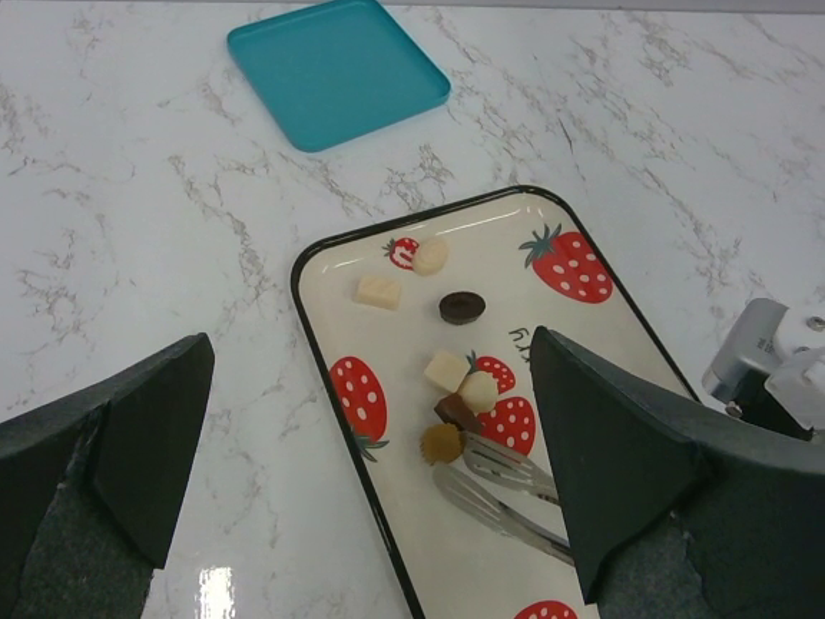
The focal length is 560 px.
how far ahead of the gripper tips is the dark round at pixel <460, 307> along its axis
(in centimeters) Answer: Along where the gripper points, the separation between its tips and the dark round at pixel <460, 307> is 18.4 centimeters.
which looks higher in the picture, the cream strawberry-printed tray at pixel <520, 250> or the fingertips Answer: The cream strawberry-printed tray at pixel <520, 250> is higher in the picture.
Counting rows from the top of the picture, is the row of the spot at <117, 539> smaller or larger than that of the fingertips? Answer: The row number is larger for the spot at <117, 539>.
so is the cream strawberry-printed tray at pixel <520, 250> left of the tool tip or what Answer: no
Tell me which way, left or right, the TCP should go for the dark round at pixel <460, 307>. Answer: Relative to the gripper, the dark round at pixel <460, 307> is on the right.
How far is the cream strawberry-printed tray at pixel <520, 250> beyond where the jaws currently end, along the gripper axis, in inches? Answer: Only counting the approach direction, the cream strawberry-printed tray at pixel <520, 250> is forward of the fingertip plane by 10.0 inches.
